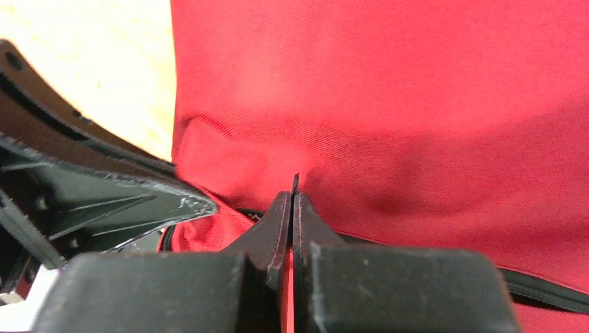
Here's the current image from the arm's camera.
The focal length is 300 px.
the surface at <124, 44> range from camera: 32 centimeters
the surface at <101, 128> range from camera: 15 centimeters
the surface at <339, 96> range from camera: 14 centimeters
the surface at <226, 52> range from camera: 15 centimeters
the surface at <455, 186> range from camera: 14 centimeters
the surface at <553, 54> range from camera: 12 centimeters
